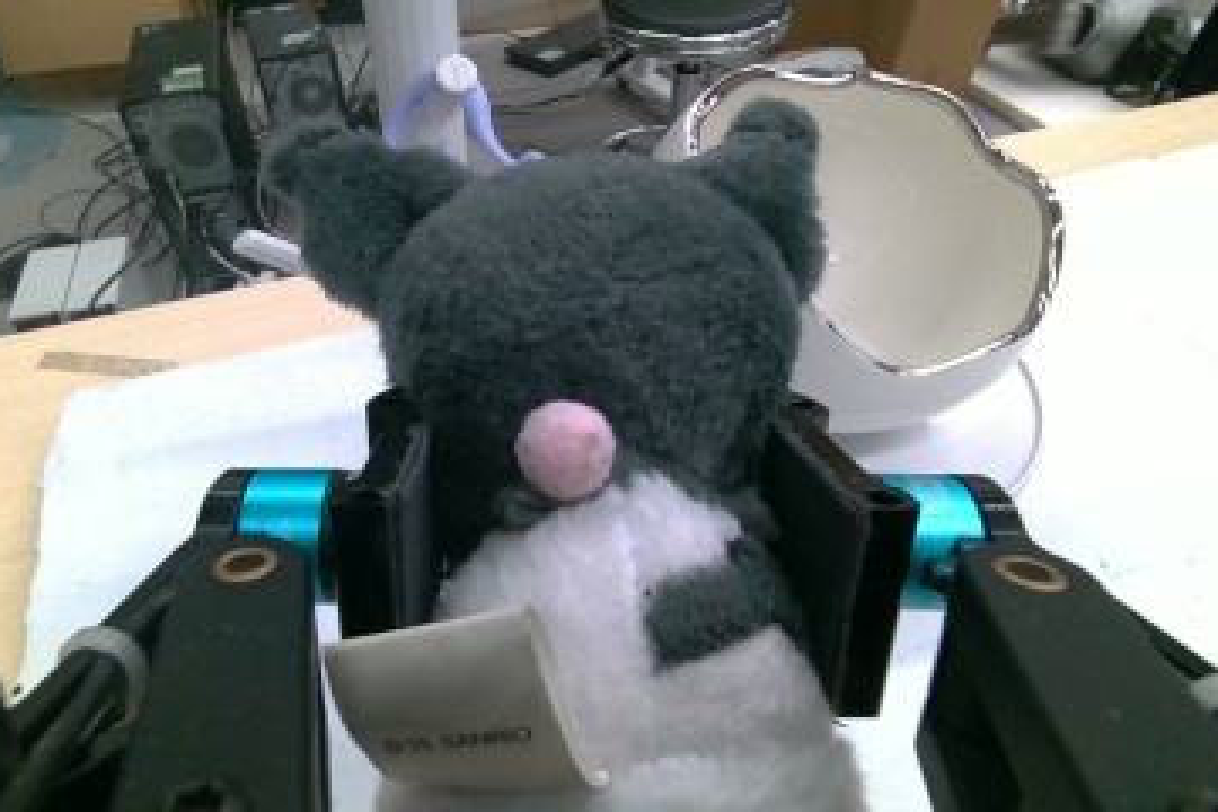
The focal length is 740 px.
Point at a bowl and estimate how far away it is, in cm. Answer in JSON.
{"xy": [921, 312], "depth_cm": 27.0}
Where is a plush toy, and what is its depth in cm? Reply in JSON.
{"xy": [580, 285], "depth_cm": 8.1}
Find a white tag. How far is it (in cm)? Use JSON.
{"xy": [444, 685], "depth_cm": 6.6}
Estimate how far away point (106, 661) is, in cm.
6.3
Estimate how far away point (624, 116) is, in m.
1.98
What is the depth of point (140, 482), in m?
0.27
